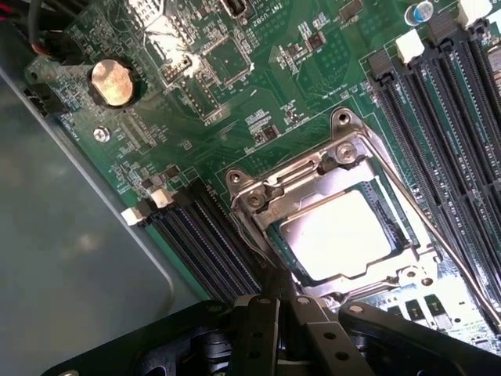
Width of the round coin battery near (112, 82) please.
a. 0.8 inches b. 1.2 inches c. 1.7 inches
a.

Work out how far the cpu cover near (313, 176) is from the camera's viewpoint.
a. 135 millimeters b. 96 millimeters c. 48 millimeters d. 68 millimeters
a.

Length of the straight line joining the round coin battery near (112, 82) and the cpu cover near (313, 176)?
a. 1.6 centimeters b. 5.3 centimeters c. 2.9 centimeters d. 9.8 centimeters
d.

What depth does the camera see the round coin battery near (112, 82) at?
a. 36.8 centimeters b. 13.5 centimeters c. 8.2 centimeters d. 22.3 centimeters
b.

